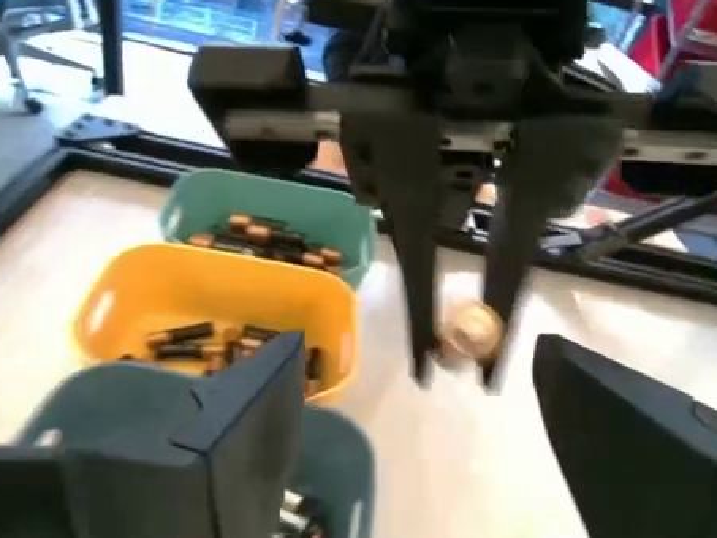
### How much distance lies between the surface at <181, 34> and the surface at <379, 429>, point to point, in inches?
~126.6 in

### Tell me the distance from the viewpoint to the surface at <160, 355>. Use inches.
~12.9 in

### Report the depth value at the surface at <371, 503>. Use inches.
~9.0 in

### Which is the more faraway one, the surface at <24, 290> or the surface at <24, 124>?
the surface at <24, 124>

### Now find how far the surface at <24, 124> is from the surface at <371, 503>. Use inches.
~93.2 in

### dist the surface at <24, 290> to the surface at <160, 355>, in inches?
~4.5 in

